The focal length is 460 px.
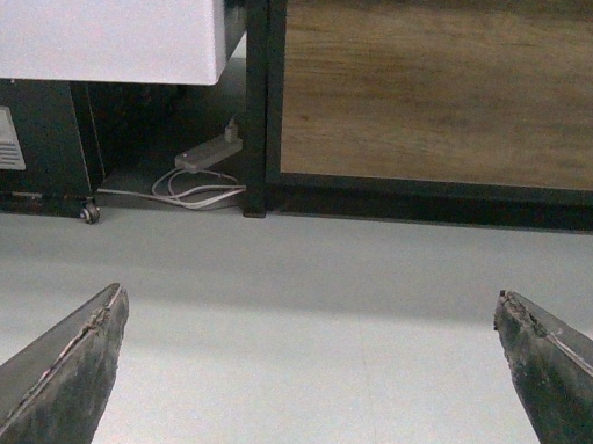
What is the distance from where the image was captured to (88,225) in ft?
3.400

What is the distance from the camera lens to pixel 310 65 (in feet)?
2.864

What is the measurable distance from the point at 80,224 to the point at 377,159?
2.238ft

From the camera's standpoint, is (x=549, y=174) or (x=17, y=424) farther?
(x=549, y=174)

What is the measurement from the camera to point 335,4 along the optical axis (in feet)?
2.673

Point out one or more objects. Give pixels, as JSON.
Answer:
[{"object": "white cable", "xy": [195, 199]}, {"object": "power strip", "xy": [203, 158]}]

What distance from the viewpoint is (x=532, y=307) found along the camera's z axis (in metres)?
0.094

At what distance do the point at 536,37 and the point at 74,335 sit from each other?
957 mm

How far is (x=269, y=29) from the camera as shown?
2.761 feet

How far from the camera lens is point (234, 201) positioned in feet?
3.730

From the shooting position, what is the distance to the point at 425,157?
96.8 cm

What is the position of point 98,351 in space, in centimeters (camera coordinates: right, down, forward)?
(-3.7, 2.4, 8.4)

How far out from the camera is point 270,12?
2.707 feet

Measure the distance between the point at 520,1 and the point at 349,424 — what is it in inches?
29.60

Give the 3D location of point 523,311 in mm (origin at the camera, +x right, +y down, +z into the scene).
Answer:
(45, 18, 94)

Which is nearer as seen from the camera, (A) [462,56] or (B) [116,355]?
(B) [116,355]

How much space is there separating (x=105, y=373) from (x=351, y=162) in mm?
916

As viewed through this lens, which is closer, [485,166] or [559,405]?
[559,405]
